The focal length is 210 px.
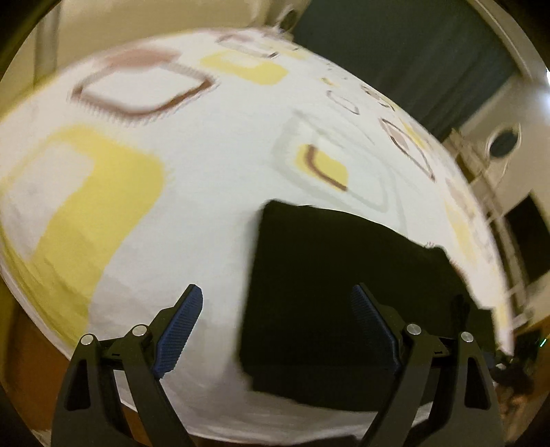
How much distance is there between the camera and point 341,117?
0.43m

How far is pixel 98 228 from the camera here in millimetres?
124

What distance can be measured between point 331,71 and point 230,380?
1158 mm

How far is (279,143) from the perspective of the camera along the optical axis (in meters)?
0.27

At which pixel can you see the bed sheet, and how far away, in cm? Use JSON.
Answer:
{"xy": [206, 165], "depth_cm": 20.0}

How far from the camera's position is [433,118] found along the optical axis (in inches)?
80.96

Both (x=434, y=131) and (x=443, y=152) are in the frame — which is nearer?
(x=443, y=152)

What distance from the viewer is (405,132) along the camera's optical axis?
70.2cm

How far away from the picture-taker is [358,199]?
276 millimetres

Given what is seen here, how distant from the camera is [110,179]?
0.481 feet

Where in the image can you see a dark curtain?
(413,52)

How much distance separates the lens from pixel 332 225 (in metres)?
0.19

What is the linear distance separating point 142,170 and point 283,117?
0.25 m

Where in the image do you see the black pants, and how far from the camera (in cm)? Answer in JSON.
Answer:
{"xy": [327, 292], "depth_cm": 15.8}

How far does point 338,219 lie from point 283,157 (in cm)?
11.3

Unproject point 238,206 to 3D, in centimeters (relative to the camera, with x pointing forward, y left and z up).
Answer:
(19.1, 3.5, 2.0)

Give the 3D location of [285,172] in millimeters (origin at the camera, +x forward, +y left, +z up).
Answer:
(243, -10, 67)

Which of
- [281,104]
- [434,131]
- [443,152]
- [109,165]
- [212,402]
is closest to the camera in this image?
[212,402]

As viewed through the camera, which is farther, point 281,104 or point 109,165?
point 281,104

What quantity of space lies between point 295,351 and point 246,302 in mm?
51
